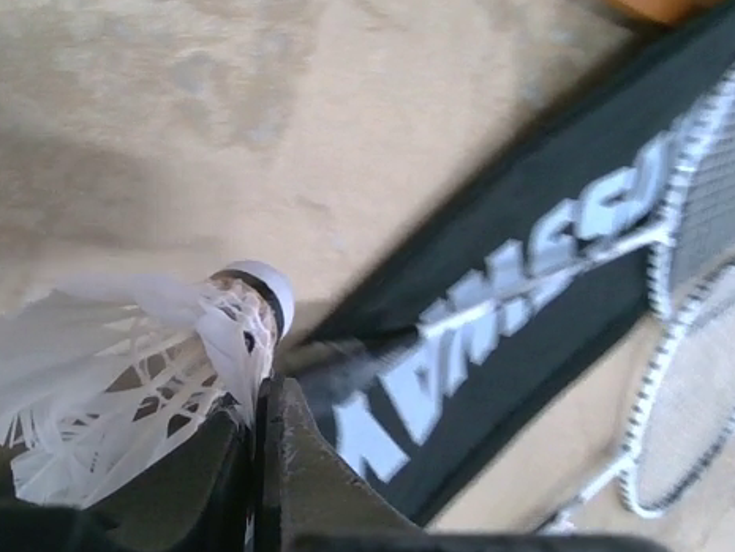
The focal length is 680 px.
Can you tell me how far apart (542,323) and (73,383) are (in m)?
0.280

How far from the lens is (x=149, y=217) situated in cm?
21.5

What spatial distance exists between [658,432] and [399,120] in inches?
13.97

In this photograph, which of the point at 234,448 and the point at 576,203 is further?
the point at 576,203

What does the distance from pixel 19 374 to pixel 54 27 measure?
100 mm

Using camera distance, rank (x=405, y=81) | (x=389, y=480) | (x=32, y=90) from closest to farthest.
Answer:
(x=32, y=90) → (x=405, y=81) → (x=389, y=480)

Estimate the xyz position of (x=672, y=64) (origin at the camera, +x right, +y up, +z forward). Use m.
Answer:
(0.155, 0.108, 0.361)

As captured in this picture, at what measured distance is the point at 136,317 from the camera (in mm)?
154

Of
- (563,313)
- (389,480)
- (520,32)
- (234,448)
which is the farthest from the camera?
(563,313)

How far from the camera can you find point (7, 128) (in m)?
0.181

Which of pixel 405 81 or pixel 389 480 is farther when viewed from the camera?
pixel 389 480

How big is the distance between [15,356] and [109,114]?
3.30 inches

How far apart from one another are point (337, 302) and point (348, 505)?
196 millimetres

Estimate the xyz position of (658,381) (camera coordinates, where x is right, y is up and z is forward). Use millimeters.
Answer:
(186, -68, 454)

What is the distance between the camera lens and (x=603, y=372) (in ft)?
1.468

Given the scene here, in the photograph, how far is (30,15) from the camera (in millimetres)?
180

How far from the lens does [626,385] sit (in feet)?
1.554

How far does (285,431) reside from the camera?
0.111 meters

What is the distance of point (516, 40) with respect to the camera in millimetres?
326

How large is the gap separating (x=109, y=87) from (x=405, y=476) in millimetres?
209

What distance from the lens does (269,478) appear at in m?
0.091

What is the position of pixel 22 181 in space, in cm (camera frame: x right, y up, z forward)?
(-9.9, 2.7, 18.6)

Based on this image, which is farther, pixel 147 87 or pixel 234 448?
pixel 147 87
